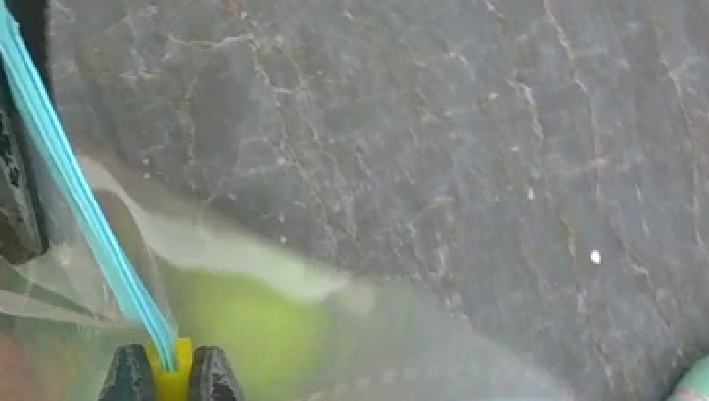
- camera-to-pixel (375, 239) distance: 46.3 cm
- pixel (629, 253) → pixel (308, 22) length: 23.4 cm
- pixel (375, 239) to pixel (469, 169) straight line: 7.2 cm
